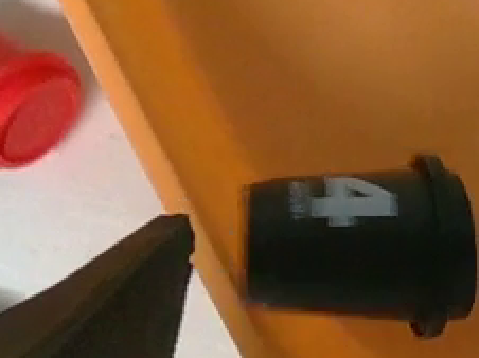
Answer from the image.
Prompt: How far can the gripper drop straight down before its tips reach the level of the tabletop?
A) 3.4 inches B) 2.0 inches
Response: A) 3.4 inches

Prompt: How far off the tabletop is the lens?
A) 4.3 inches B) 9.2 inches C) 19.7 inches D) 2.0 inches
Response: B) 9.2 inches

